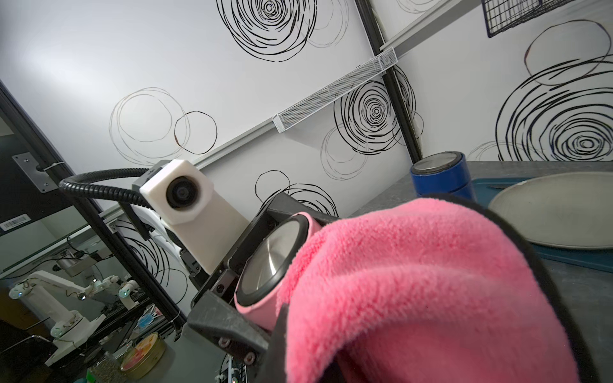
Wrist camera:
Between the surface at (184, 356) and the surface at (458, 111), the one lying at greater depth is the surface at (458, 111).
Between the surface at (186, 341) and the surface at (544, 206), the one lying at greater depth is the surface at (186, 341).
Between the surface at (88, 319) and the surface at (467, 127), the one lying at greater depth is the surface at (88, 319).
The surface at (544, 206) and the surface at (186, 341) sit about 0.87 m from each other.
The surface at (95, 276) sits 0.95 m from the camera.
